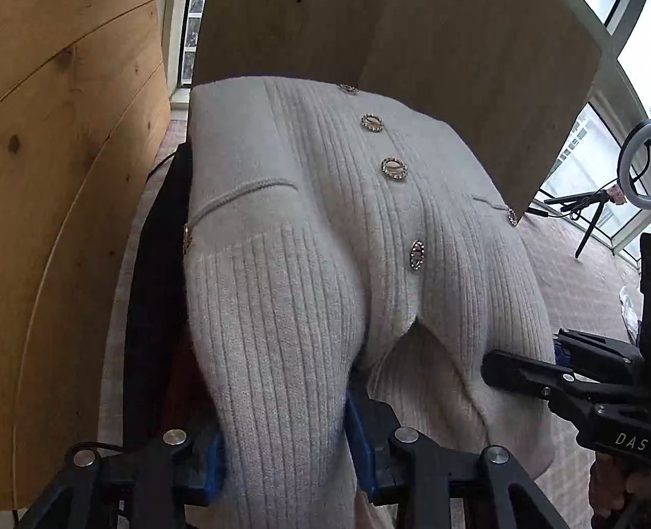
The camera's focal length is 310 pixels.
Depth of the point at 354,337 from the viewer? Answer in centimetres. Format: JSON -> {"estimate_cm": 11.0}
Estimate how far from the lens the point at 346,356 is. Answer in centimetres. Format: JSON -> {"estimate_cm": 10.3}
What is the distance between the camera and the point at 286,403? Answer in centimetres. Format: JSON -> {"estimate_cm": 8.7}
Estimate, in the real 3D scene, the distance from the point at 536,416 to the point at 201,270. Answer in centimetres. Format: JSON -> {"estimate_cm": 18.2}
